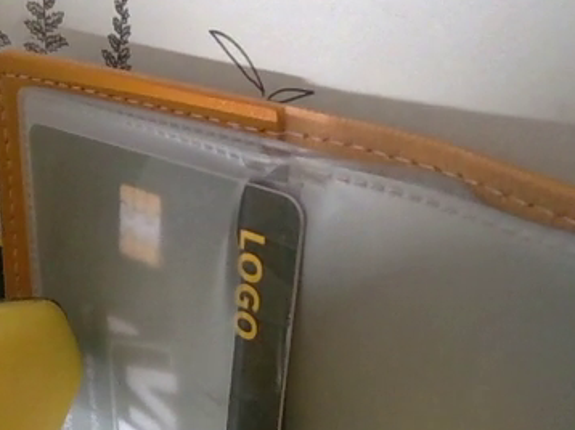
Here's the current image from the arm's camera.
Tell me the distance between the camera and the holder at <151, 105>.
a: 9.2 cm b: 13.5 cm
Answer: a: 9.2 cm
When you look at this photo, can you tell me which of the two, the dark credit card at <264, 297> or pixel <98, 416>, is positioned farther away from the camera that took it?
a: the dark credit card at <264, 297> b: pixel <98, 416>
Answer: b: pixel <98, 416>
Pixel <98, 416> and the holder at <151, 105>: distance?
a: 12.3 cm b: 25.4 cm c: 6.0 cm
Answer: c: 6.0 cm
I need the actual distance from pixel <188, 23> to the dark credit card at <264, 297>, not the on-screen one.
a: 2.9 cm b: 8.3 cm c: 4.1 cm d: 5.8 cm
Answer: c: 4.1 cm
